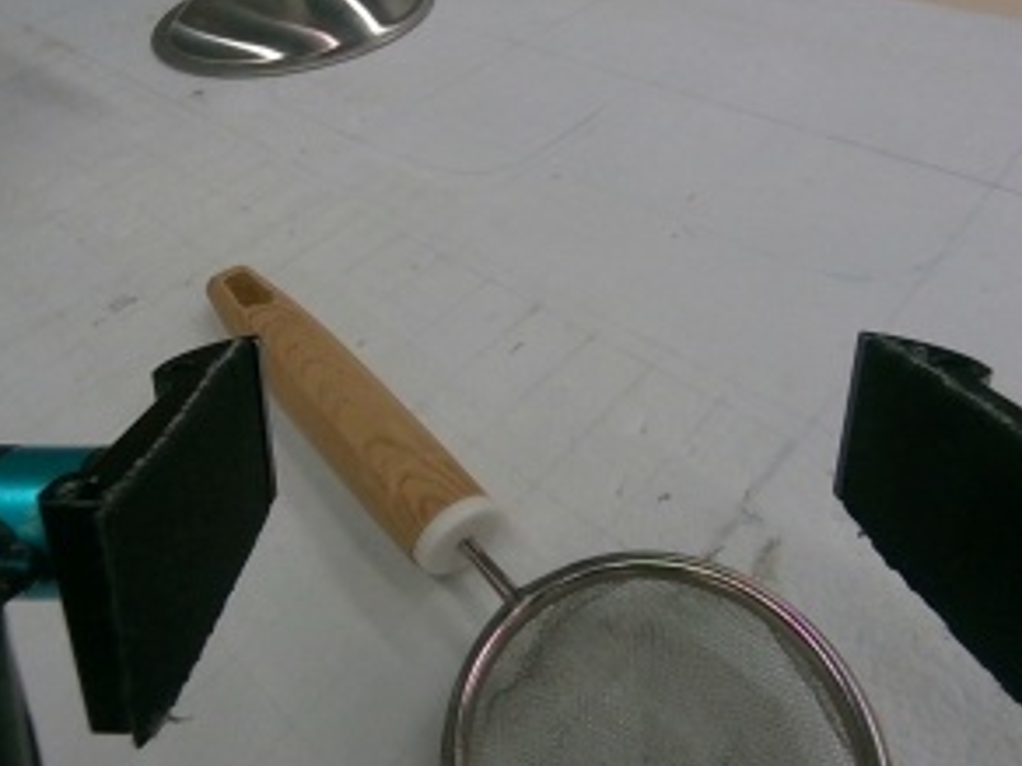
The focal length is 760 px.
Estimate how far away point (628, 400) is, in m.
0.190
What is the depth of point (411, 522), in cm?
15.2
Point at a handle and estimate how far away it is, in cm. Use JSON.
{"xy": [365, 431], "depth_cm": 16.6}
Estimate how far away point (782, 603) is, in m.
0.146
